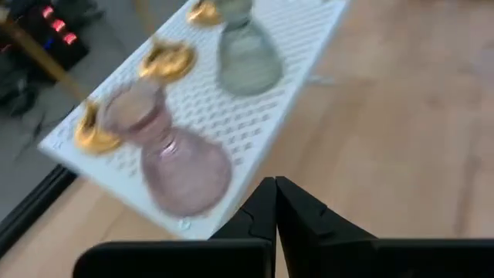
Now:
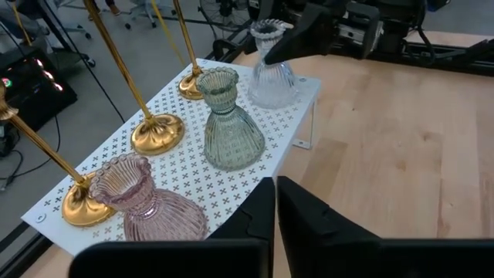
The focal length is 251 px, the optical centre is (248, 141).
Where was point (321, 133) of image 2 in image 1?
[343, 71]
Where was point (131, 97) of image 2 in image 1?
hidden
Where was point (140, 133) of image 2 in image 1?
[149, 61]
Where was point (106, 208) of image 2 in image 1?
[115, 135]
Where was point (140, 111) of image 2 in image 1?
[149, 40]
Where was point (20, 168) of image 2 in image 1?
[43, 120]
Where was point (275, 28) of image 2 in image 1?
out of view
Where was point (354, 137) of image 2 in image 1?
[381, 73]
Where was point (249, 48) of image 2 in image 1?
out of view
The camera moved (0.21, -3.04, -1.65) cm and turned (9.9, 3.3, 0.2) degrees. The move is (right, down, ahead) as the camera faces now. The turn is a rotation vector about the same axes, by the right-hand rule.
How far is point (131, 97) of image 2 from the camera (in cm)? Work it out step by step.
In image 1: hidden, so can't triangulate
Estimated depth ≈ 209.5 cm
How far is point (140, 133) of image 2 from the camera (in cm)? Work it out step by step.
In image 1: (149, 61)
Lens distortion: small
With the camera's turn undone = (149, 61) rotated by (-9.9, -3.3, -0.2) degrees = (136, 106)
Parallax in y = 106 - 133 = -27 px
Pixels from centre = 106 - 141 = -35 px
Depth = (focal length × move down - pixels from centre × move ahead) / parallax = (251 × (-3.04) - (-35) × (-1.65)) / (-27) = (-763.04 - 57.75) / (-27) = -820.79 / (-27) = 30.4 cm
